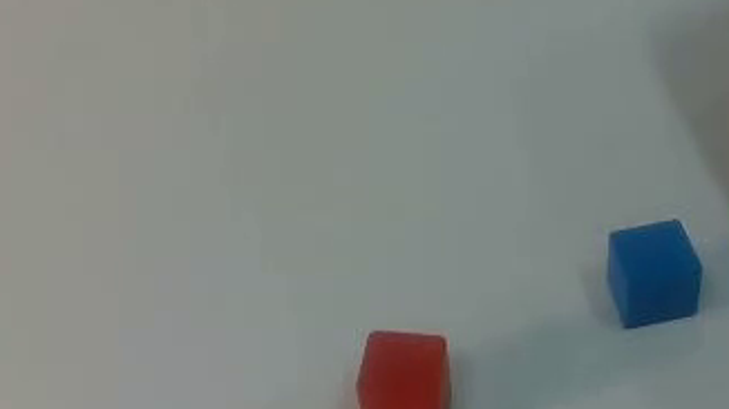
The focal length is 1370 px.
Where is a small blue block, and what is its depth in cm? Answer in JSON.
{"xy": [654, 269], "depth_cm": 51.7}
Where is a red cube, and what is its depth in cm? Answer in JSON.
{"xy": [401, 385], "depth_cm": 47.9}
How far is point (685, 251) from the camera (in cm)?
52.2
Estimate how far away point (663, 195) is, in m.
0.584
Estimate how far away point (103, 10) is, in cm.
67.2
